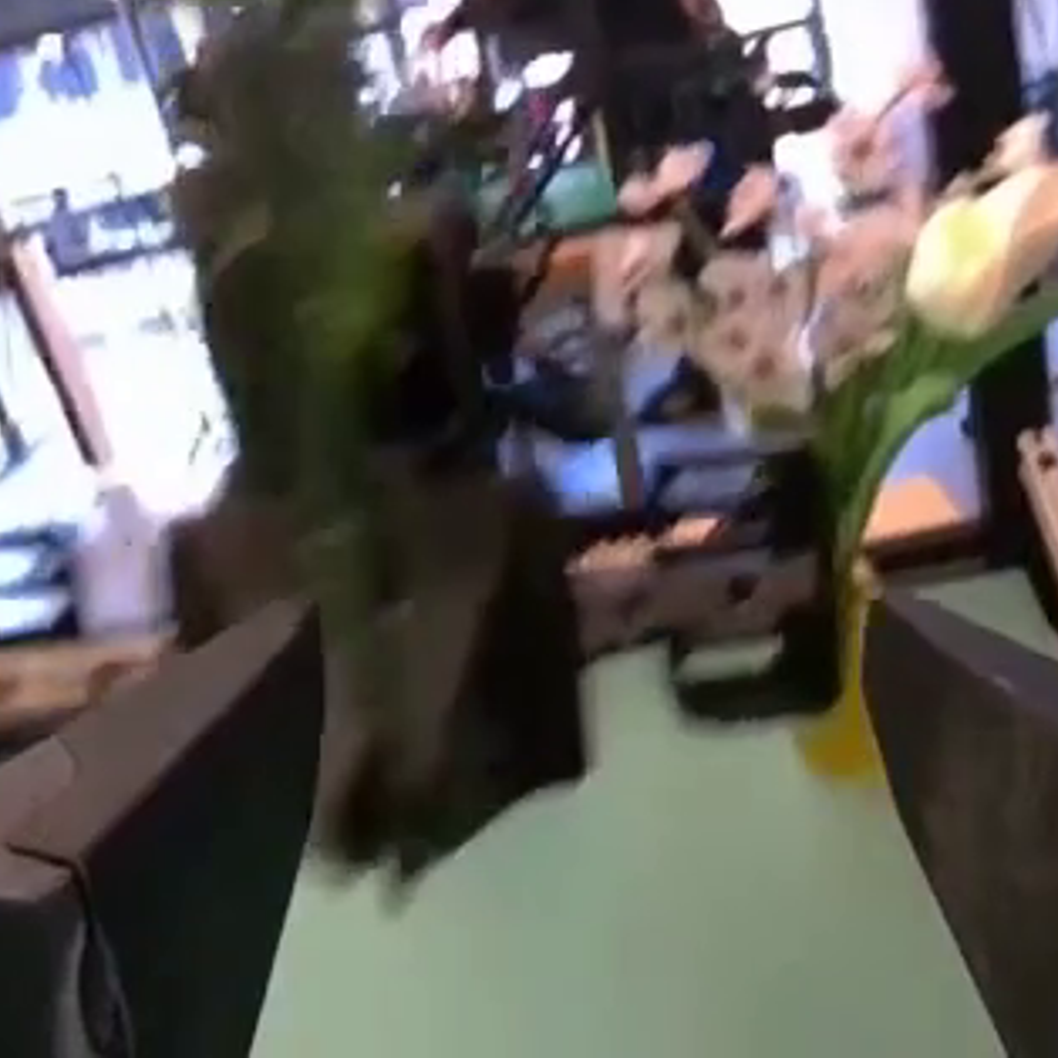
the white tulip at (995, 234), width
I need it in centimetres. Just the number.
3.7
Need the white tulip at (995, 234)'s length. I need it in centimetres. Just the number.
6.6
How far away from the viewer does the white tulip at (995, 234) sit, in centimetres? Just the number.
33.5
